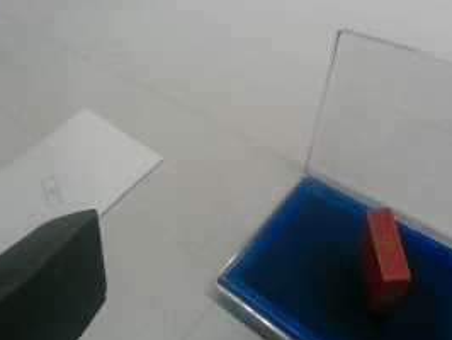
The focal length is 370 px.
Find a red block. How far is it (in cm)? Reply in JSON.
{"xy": [384, 255], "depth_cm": 14.5}
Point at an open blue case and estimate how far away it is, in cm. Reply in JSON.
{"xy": [299, 252], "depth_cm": 19.5}
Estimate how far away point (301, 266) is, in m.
0.19
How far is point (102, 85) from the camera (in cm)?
33.2
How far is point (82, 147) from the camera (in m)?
0.29
